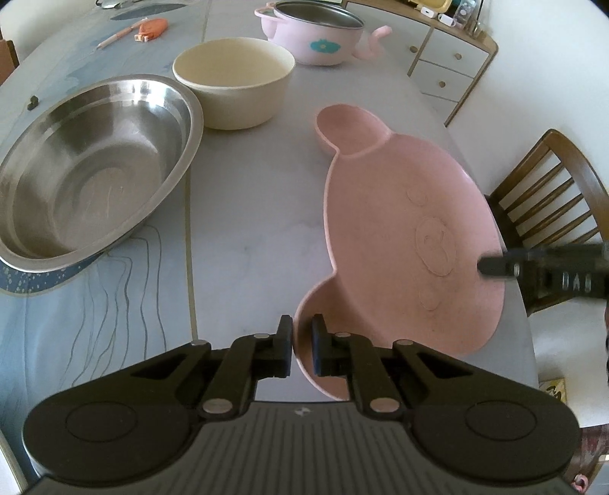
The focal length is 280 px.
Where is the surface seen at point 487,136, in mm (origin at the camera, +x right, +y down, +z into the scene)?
(698, -442, 837)

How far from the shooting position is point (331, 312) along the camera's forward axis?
15.2cm

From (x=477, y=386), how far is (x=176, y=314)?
16.8cm

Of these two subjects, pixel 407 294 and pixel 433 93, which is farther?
pixel 433 93

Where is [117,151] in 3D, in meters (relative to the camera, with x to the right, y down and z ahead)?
(-0.168, -0.094, 0.210)

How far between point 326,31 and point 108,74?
293 millimetres

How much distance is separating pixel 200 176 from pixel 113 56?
0.328m

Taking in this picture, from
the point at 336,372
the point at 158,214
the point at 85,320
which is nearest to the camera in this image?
the point at 336,372

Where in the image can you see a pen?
(113,38)

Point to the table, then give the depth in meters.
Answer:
(247, 228), 0.204 meters

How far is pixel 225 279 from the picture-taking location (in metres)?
0.184

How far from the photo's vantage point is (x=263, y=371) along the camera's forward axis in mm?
92

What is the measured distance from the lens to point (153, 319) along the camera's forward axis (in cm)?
16.4

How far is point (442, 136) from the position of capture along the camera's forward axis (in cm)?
30.5

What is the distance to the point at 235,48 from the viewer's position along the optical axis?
23.3 centimetres

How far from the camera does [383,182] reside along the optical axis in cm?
20.8

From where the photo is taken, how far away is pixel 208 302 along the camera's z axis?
0.576 feet

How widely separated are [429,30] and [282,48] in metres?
0.733

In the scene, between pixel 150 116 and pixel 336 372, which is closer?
pixel 336 372
